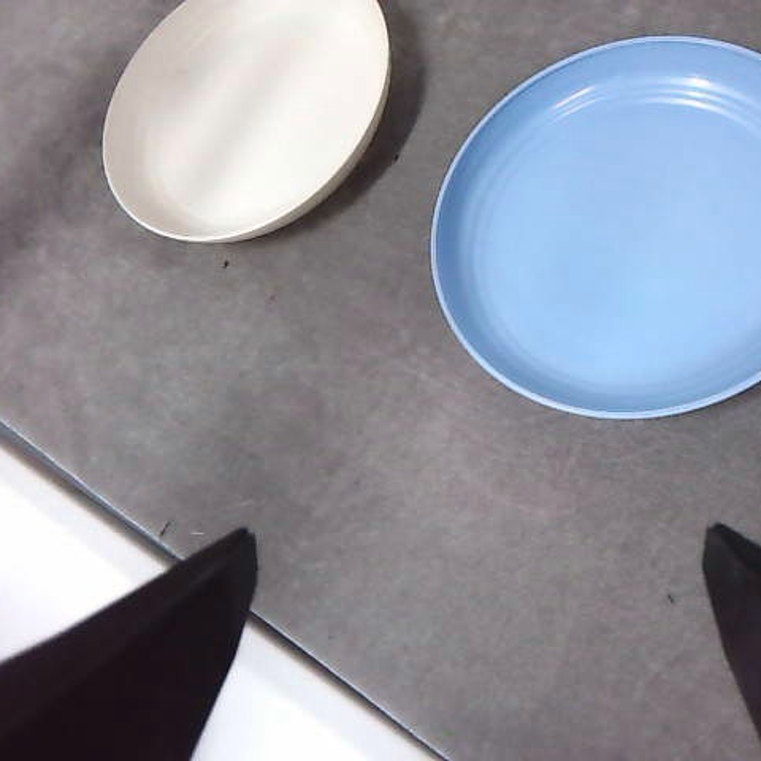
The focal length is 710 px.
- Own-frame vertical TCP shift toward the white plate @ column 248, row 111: up
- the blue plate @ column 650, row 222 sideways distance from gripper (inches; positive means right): 3.3
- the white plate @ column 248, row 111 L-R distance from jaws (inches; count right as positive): -5.8
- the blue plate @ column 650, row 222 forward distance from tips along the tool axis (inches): 10.1
